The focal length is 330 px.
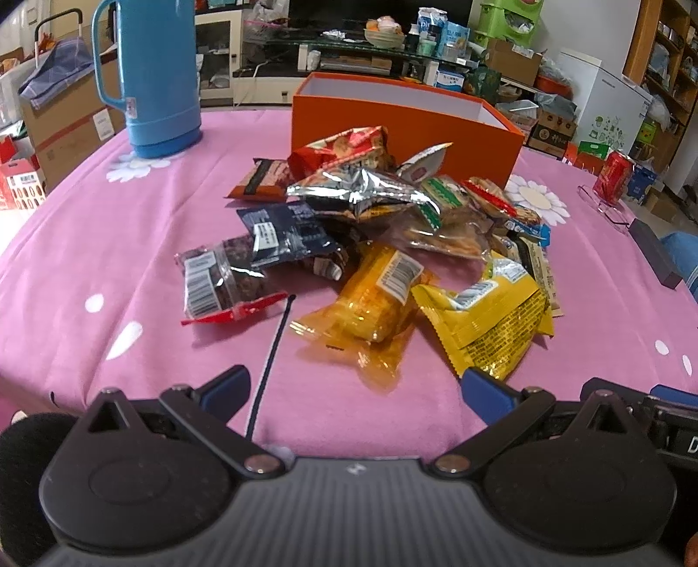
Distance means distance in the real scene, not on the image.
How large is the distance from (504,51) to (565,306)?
178.6 centimetres

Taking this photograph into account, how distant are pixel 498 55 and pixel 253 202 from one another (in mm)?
1803

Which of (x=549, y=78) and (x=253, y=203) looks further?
(x=549, y=78)

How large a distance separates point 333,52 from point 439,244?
1.686m

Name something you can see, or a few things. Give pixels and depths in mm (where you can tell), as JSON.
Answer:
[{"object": "red seal", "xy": [251, 308], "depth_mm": 227}, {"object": "blue thermos", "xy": [148, 73], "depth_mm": 310}, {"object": "thin black cord", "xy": [270, 361]}, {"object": "open orange box", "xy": [405, 118], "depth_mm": 332}, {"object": "yellow packet", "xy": [492, 322], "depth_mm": 222}, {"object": "pink tablecloth", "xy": [108, 244], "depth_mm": 268}]

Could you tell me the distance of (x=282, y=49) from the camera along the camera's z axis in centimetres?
138.6

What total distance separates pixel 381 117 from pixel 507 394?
1.077 feet

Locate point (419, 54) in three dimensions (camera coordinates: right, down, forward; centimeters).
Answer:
(31.5, -122.7, 134.8)

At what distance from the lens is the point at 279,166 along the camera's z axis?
34.2 cm

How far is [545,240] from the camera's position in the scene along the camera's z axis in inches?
13.00

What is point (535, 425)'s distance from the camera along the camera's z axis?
0.240 ft

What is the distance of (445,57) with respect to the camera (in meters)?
1.342

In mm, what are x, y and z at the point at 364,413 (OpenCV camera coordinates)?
(3, 80, 200)

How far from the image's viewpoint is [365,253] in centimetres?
25.0

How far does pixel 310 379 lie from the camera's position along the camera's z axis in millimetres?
211

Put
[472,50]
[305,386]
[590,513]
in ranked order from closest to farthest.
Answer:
[590,513] → [305,386] → [472,50]

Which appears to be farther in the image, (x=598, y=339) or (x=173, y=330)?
(x=598, y=339)

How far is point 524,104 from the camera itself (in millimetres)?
1447
